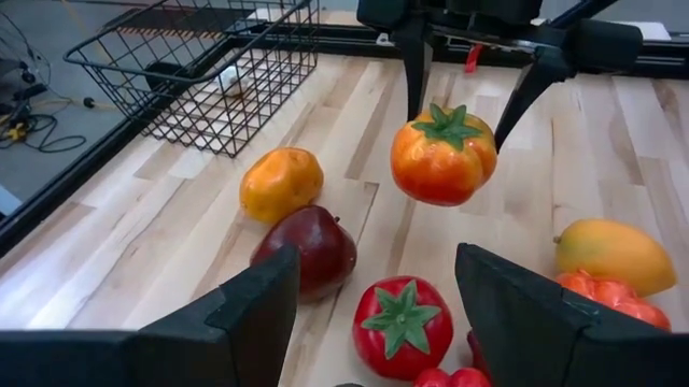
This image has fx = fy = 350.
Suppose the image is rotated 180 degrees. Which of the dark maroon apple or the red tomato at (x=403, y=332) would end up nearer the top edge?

The red tomato.

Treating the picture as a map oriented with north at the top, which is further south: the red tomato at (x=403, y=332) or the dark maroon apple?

The red tomato.

